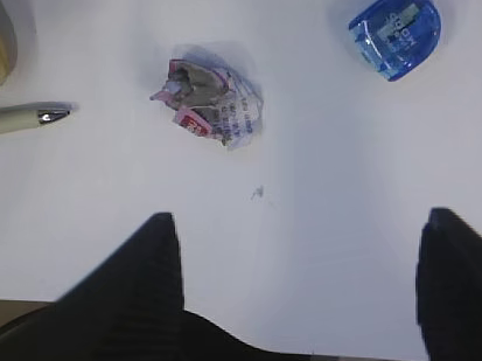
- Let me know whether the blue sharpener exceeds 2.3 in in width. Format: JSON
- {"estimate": false}
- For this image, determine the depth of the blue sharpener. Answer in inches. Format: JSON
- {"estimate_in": 10.6}
